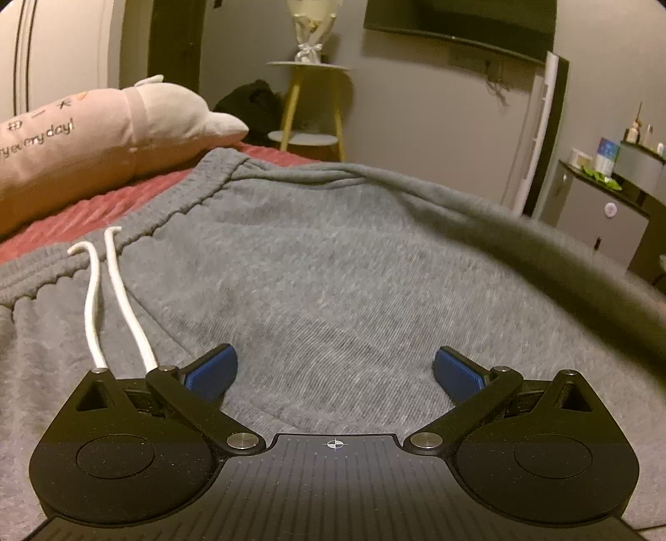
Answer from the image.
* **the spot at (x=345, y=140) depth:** 1.69m
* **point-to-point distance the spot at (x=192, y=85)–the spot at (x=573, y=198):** 2.55m
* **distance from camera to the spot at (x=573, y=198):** 0.90m
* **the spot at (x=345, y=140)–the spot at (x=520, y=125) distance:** 0.99m
